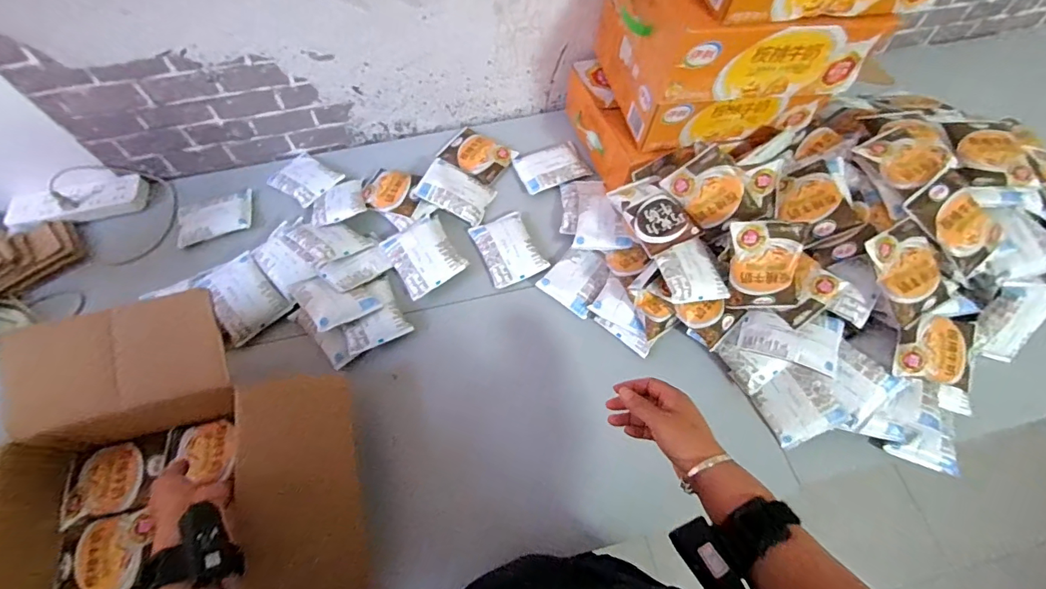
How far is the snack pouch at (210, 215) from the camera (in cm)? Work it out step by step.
Opposite edges: (177, 229), (252, 207)
Physical size ≈ 14.7 cm
Size in pixels = √((252 - 177)² + (229 - 207)²) = 78 px
Focal length ≈ 460 px
Distance from the camera = focal length · physical size / size in pixels = 460 · 14.7 / 78 = 86.7 cm
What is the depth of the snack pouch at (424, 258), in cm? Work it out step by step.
Opposite edges: (407, 227), (442, 284)
Physical size ≈ 11.4 cm
Size in pixels = √((442 - 407)² + (284 - 227)²) = 67 px
Distance from the camera = focal length · physical size / size in pixels = 460 · 11.4 / 67 = 78.3 cm
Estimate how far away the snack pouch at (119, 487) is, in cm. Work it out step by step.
Opposite edges: (59, 530), (181, 433)
Physical size ≈ 21.4 cm
Size in pixels = √((181 - 59)² + (530 - 433)²) = 156 px
Distance from the camera = focal length · physical size / size in pixels = 460 · 21.4 / 156 = 63.1 cm
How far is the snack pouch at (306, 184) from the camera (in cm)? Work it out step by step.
Opposite edges: (267, 183), (345, 176)
Physical size ≈ 15.1 cm
Size in pixels = √((345 - 267)² + (183 - 176)²) = 78 px
Distance from the camera = focal length · physical size / size in pixels = 460 · 15.1 / 78 = 89.1 cm
